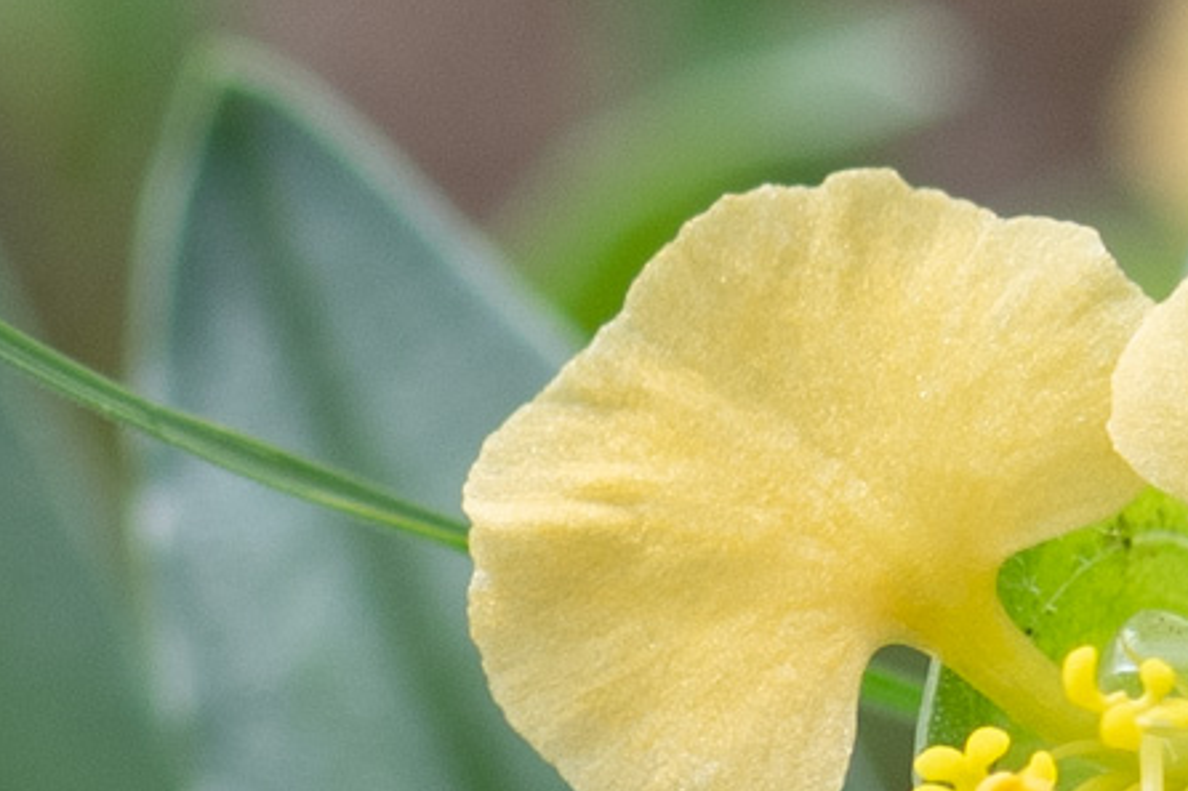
### Which is nearest the camera out of the pale yellow petal located at x=784, y=494 and the point at x=347, y=728?
the pale yellow petal located at x=784, y=494

### what is distance of the yellow flower located at x=1040, y=419 to the camera
Answer in cm.
10.3cm

### The yellow flower located at x=1040, y=419 from the pale yellow petal located at x=784, y=494, distance in cm?
0.5cm

### Does the point at x=640, y=557 lie beyond 30cm of the camera? Reply YES or NO.
NO

### Is the point at x=595, y=608 nearer than 20cm to the camera or not? Reply YES or NO.
YES

### Tell me the distance from the camera to the point at x=867, y=486. Answer in cm.
10.4cm

